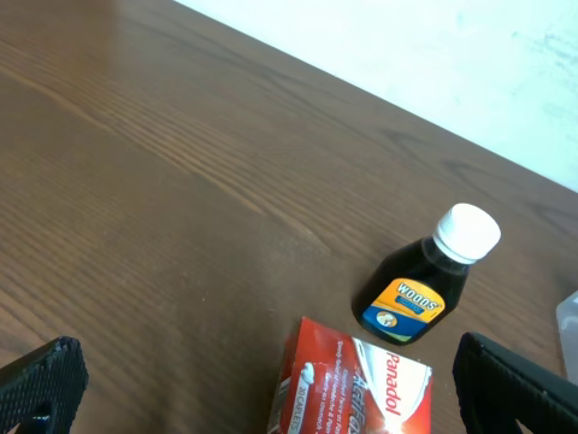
What sign is the bottle at (408, 295)'s horizontal offset from centre if leftward counts as positive, positive or negative?
A) positive B) negative
=> B
Pulling the white cap at (467, 234) to centre it in the picture: is the trailing edge its left or right side?
A) right B) left
=> A
